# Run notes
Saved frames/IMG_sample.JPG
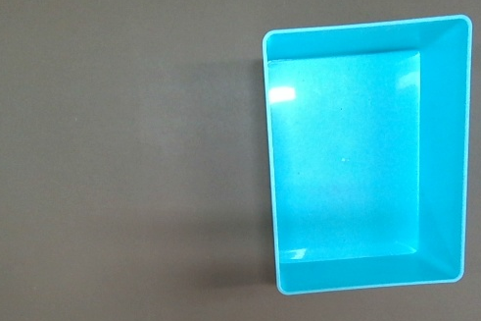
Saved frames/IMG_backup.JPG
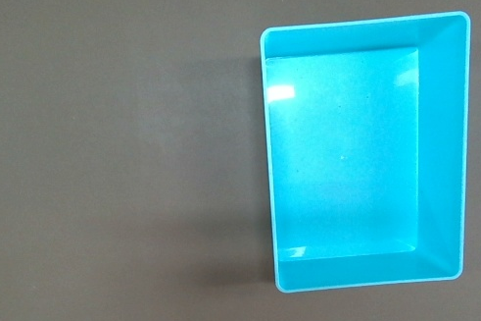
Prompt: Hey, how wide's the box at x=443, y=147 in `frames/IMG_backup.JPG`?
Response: 0.252 meters

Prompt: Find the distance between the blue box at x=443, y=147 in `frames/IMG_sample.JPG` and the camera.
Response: 0.500 meters

